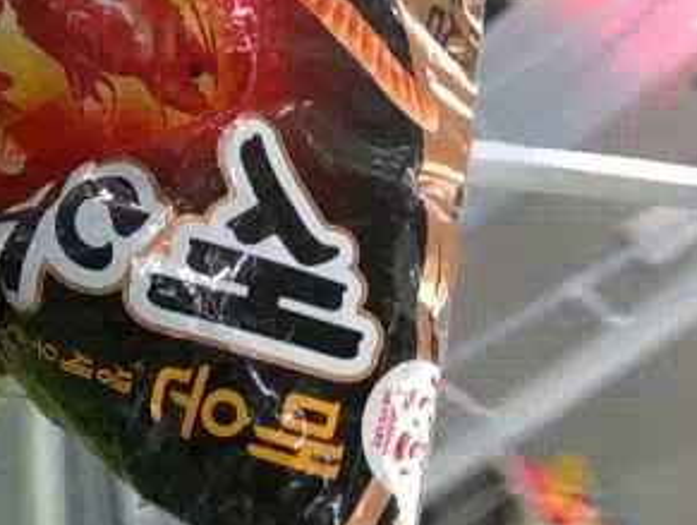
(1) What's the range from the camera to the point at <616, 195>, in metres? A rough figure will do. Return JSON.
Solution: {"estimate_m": 0.4}
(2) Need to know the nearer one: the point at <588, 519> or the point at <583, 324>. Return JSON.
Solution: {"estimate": "point at <588, 519>"}
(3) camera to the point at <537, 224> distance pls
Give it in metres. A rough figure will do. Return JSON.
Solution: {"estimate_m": 2.0}
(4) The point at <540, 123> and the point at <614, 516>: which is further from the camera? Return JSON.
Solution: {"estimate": "point at <540, 123>"}
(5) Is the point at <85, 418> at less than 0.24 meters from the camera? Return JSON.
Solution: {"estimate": true}
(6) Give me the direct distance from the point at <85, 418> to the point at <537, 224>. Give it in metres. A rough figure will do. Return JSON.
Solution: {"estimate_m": 1.9}
